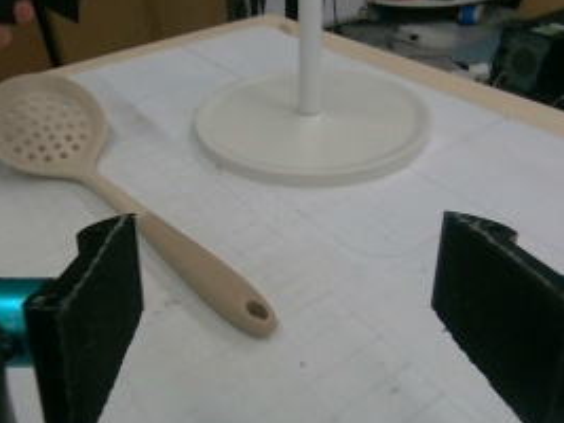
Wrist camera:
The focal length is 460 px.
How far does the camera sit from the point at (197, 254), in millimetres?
268
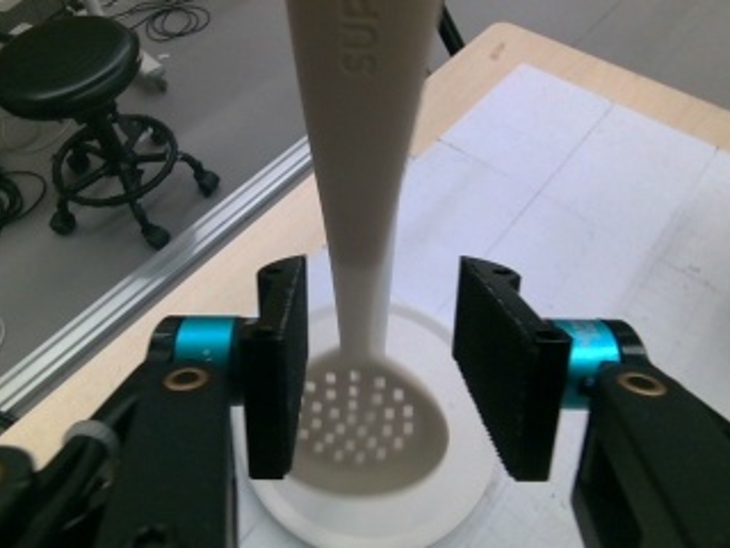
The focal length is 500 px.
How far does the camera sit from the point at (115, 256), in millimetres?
1280
